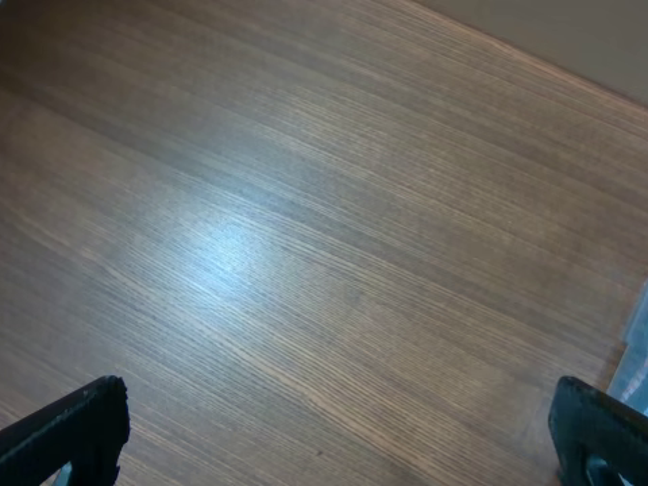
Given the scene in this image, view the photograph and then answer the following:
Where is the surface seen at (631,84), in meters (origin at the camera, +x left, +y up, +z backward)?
(-0.293, 0.152, -0.402)

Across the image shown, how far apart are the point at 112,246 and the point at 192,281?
3.14 inches

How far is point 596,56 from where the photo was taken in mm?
411

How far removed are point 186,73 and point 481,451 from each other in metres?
0.428

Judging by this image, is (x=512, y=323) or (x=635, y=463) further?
(x=512, y=323)

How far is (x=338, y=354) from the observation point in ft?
1.168

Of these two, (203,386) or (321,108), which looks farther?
(321,108)

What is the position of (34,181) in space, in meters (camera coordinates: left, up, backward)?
(0.266, 0.057, -0.412)

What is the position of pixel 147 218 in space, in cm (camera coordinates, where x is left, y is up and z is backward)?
(15.6, 2.2, -39.6)

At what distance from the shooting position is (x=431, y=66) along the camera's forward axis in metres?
0.422

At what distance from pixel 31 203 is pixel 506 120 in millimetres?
444

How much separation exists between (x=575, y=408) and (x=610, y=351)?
12.76 inches

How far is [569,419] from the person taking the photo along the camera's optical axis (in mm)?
86

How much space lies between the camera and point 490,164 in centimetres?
39.2

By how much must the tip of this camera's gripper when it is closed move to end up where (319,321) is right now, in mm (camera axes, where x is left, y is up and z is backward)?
(7, -31, -269)

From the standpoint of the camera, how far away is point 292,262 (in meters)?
0.378

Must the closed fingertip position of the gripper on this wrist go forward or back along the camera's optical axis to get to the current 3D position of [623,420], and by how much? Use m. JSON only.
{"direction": "back", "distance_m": 0.025}

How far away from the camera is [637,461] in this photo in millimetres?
66

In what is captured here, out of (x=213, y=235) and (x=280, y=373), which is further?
(x=213, y=235)

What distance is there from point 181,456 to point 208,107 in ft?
1.005

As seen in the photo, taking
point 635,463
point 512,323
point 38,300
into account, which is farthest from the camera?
point 38,300

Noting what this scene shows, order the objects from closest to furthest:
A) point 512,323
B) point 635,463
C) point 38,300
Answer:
point 635,463
point 512,323
point 38,300

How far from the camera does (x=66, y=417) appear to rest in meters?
0.077

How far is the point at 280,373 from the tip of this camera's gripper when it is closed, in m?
0.272

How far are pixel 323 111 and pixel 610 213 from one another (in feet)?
0.903

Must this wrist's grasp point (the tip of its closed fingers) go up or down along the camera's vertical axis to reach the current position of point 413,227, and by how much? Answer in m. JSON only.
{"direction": "up", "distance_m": 0.048}

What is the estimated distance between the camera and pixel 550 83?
0.410 metres
